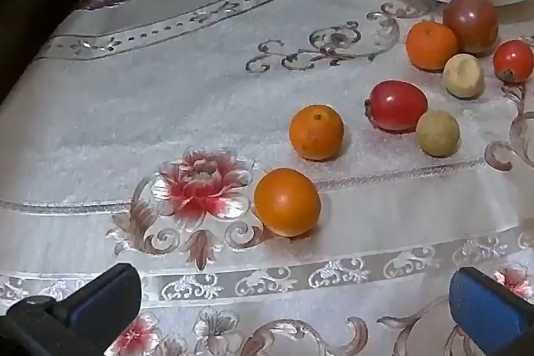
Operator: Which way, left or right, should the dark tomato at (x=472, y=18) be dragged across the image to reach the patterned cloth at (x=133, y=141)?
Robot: left
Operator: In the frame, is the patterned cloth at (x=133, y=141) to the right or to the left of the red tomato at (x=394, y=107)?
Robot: left
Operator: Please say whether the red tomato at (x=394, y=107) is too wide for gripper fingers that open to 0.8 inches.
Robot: yes
